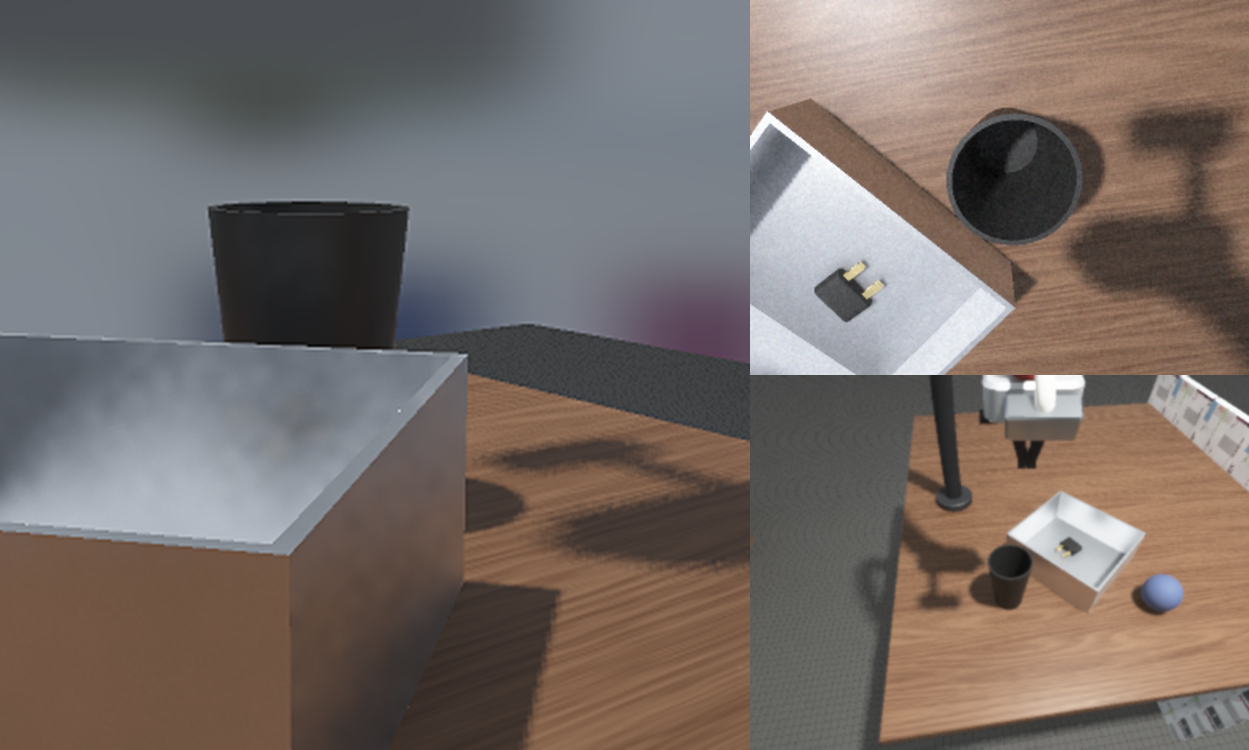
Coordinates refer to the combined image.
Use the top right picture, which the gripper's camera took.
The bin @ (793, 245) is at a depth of 0.38 m.
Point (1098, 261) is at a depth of 0.39 m.
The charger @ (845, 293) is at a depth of 0.38 m.
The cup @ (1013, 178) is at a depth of 0.35 m.
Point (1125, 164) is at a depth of 0.37 m.
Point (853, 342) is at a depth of 0.41 m.
